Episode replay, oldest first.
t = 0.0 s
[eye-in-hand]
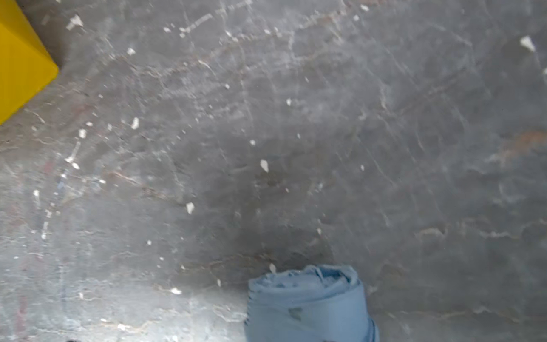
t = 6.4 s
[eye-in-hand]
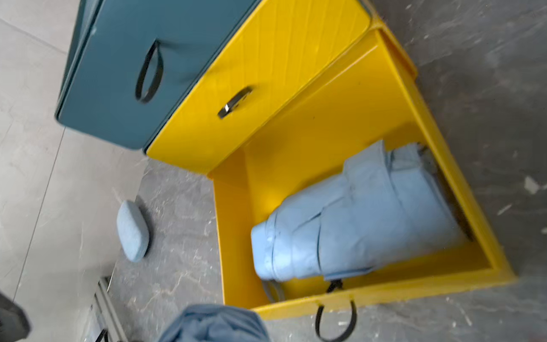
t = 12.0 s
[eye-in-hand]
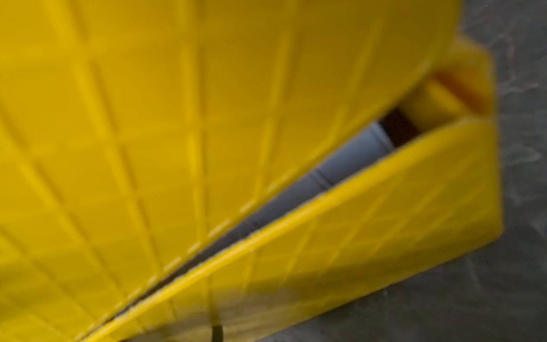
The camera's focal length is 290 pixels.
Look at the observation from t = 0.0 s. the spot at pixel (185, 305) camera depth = 15.9 centimeters
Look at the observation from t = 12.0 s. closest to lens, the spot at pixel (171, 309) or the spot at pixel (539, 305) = The spot at pixel (171, 309)
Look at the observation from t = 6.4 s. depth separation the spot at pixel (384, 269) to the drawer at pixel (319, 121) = 7.8 centimeters
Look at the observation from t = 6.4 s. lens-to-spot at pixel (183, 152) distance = 25.8 centimeters
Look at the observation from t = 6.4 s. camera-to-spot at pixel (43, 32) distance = 49.1 centimeters
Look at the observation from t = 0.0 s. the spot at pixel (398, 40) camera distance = 19.3 centimeters
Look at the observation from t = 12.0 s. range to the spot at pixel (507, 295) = 9.4 centimeters
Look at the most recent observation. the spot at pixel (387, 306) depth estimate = 10.6 centimeters
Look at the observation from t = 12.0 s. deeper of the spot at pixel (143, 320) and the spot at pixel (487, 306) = The spot at pixel (487, 306)
